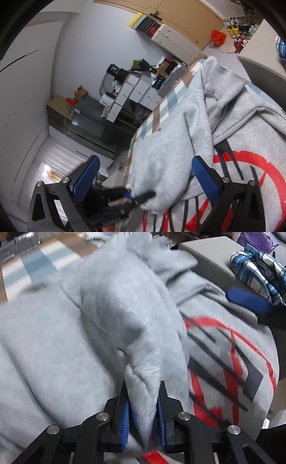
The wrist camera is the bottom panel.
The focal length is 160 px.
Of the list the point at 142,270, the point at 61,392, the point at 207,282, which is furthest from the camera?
the point at 207,282

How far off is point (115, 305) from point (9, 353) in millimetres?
113

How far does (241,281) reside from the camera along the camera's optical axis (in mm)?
260

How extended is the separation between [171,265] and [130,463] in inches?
10.44

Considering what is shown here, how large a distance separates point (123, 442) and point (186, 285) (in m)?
0.241

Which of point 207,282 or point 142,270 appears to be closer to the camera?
point 142,270

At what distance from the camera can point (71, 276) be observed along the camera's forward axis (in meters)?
0.168

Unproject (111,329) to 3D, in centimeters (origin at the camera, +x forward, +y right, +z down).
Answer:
(11.7, -2.3, -1.3)

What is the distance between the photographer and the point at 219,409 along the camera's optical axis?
0.158m

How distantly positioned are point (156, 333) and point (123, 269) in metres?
0.077

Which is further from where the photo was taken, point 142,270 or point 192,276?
point 192,276

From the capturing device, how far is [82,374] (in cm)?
12.0

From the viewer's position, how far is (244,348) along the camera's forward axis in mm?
204

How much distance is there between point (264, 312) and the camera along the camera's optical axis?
0.115m

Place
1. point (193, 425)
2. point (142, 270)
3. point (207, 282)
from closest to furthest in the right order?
point (193, 425) < point (142, 270) < point (207, 282)

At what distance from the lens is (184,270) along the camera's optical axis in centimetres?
25.3

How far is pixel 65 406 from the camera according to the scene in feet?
0.339

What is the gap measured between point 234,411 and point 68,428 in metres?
0.176

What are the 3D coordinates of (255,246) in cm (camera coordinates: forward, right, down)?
(72.3, 75.2, -67.4)

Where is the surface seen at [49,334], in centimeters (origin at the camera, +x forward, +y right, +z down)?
(13.1, -8.5, -1.2)

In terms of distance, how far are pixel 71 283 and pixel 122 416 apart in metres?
0.155

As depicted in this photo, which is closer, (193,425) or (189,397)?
(193,425)

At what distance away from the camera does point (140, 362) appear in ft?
0.323
